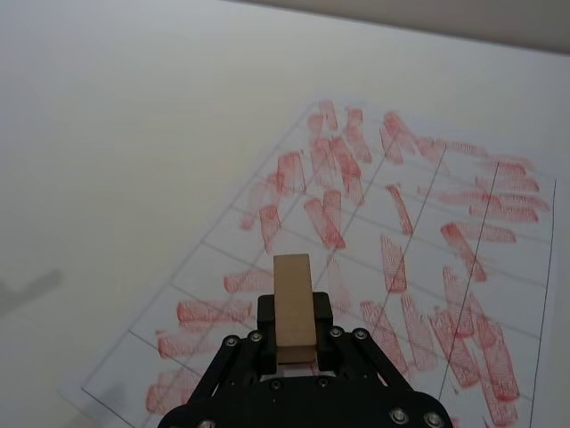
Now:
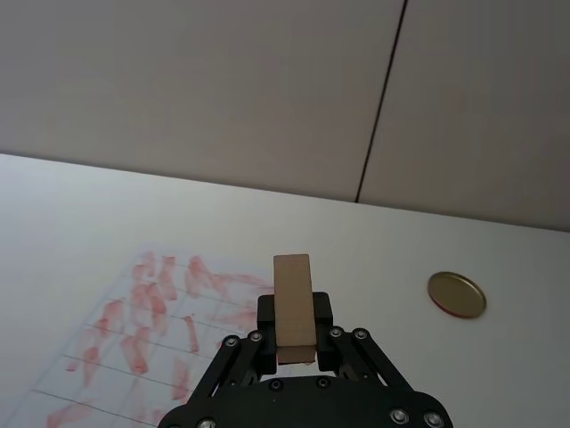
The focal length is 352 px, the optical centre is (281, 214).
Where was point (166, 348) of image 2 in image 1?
[368, 221]
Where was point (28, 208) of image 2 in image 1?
[176, 40]
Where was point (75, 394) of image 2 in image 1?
[254, 258]
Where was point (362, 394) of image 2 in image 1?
on the gripper
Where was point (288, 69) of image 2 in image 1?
out of view
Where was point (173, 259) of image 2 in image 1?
[360, 112]
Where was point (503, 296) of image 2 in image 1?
out of view
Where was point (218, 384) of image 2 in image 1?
on the gripper
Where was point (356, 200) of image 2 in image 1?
out of view
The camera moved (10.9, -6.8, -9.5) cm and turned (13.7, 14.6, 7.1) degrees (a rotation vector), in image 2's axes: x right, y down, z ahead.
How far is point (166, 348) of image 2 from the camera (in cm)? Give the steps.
In image 1: (368, 221)
Lens distortion: small
Corrected for the turn = (368, 221) rotated by (-13.7, -14.6, -7.1) degrees = (283, 301)
Parallax in x = 283 - 166 = 117 px
Pixels from centre = 283 - 281 = 2 px
Depth = (focal length * move right - pixels from centre * move ahead) / parallax = (352 * 10.9 - 2 * (-9.5)) / 117 = (3836.8 - (-19)) / 117 = 3855.8 / 117 = 33.0 cm
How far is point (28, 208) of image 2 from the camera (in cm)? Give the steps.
In image 1: (176, 40)
Lens distortion: small
Corrected for the turn = (176, 40) rotated by (-13.7, -14.6, -7.1) degrees = (65, 141)
Parallax in y = 141 - 208 = -67 px
Pixels from centre = 141 - 214 = -73 px
Depth = (focal length * move down - pixels from centre * move ahead) / parallax = (352 * (-6.8) - (-73) * (-9.5)) / (-67) = (-2393.6 - 693.5) / (-67) = -3087.1 / (-67) = 46.1 cm
